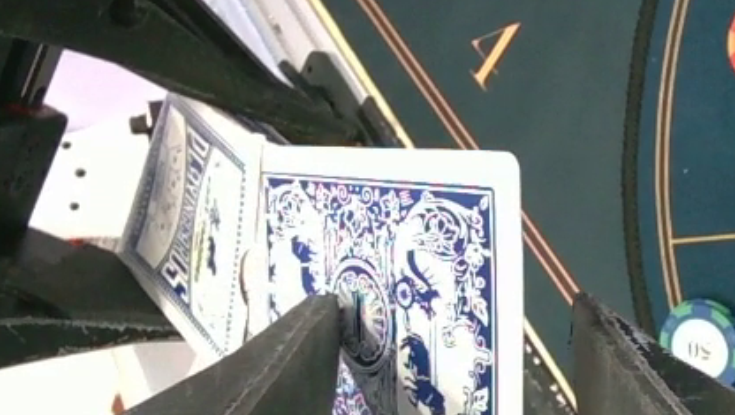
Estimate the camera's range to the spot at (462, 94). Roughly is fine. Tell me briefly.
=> I'd estimate 46 centimetres.
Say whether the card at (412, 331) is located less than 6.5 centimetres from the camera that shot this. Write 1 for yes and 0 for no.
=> 0
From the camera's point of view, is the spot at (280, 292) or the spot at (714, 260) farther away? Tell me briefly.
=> The spot at (714, 260) lies farther out.
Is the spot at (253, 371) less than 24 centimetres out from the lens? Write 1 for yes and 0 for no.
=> 1
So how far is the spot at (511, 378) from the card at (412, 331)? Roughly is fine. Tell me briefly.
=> I get 2 centimetres.
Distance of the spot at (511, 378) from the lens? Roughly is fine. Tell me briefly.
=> Looks like 12 centimetres.
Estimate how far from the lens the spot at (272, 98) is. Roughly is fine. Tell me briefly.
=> Roughly 21 centimetres from the viewpoint.
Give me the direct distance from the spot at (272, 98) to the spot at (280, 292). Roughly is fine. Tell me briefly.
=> About 7 centimetres, straight-line.
